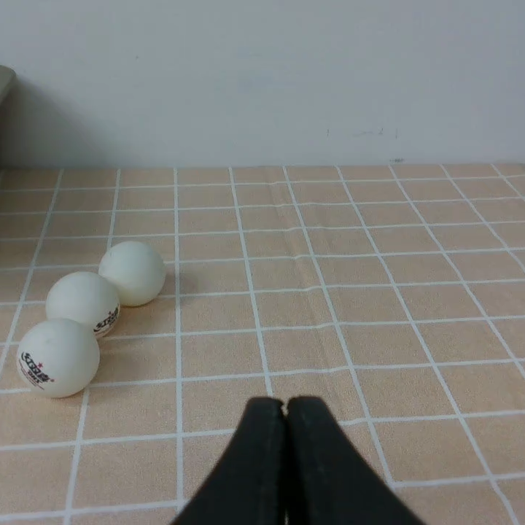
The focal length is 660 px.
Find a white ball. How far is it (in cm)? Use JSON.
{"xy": [60, 351], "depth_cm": 32.6}
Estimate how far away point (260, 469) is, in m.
0.089
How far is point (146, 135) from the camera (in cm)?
57.5
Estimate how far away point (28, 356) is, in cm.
32.4
